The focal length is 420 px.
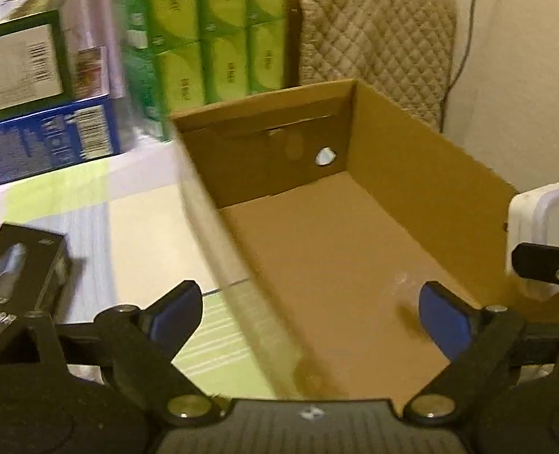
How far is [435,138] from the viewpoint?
35.1 centimetres

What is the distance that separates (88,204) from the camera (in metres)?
0.468

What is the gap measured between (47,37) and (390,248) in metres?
0.464

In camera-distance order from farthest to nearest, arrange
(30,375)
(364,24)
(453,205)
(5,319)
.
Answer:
(364,24)
(453,205)
(5,319)
(30,375)

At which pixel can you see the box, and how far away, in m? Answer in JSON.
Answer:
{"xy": [362, 234], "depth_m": 0.444}

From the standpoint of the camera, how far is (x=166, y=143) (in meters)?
0.563

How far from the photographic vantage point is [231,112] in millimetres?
393

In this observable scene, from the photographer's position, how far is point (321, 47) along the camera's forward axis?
70.5 cm

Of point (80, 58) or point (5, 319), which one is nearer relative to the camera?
point (5, 319)

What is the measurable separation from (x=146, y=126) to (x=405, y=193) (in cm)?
37.6

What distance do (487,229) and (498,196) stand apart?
0.036m

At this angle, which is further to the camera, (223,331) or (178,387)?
(223,331)

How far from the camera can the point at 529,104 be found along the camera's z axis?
0.709 m

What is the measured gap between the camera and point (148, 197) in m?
0.482

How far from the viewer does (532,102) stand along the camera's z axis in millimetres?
701

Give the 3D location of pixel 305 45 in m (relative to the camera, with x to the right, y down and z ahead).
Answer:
(0.042, -0.319, 0.684)

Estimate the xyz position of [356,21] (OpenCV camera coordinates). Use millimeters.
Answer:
(141, -387, 707)

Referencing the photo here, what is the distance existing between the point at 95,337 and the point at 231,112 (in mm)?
334
